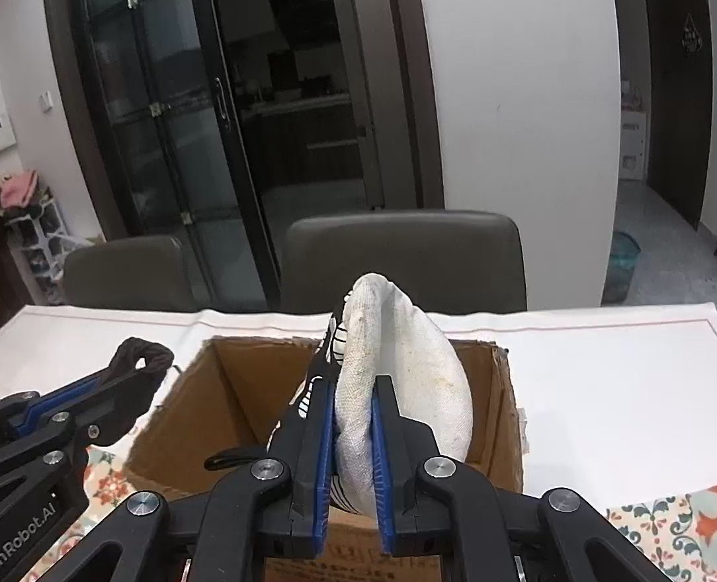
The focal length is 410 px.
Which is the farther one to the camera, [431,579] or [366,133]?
[366,133]

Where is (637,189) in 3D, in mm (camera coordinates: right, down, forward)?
(2218, -788, 2607)

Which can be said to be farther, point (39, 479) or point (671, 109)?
point (671, 109)

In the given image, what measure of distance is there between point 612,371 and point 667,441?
11.5cm

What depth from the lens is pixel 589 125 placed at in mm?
1010

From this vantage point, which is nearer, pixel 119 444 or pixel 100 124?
pixel 119 444

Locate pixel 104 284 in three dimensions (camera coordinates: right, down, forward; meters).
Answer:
(-0.510, -0.010, 0.708)

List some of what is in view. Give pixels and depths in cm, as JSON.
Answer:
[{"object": "padded mitt", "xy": [404, 376], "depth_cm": 13.6}]

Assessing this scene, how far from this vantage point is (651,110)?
2.390 meters

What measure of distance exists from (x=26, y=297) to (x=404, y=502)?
2.416 meters

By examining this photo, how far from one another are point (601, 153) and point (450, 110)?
1.629ft

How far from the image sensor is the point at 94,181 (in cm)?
155.5

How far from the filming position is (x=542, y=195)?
1.174 metres

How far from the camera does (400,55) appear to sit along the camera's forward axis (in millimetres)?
1129

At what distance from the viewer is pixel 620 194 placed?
2564 mm

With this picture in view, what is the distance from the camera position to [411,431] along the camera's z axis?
9.5cm

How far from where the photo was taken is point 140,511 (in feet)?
0.197

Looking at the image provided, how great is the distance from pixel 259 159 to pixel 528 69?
2778 mm
